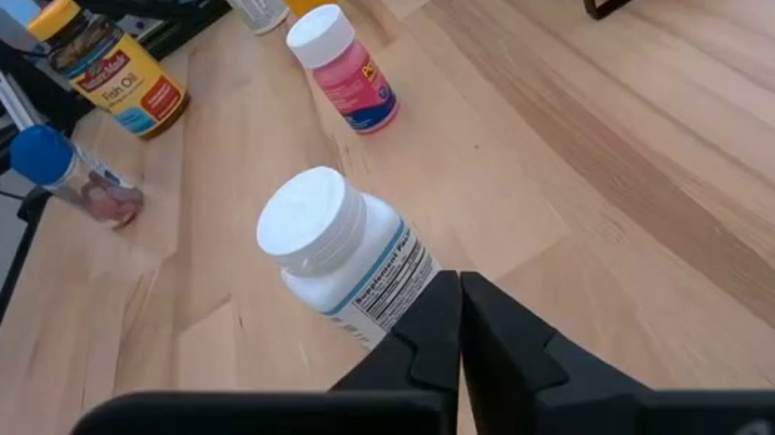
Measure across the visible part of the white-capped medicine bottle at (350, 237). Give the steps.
Actual size ≈ 4.8 cm
Endpoints: (301, 299), (381, 201)
Size in pixels = sqrt((381 - 301)^2 + (299 - 201)^2) = 127 px
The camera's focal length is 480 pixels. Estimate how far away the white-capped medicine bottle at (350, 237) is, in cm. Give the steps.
Depth = focal length * actual size / size in pixels = 480 * 4.8 / 127 = 18.1 cm
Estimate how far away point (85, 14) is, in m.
0.44
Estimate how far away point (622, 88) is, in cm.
25.5
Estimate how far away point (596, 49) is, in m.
0.28
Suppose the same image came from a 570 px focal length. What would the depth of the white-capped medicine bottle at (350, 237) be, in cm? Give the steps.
Depth = focal length * actual size / size in pixels = 570 * 4.8 / 127 = 21.5 cm
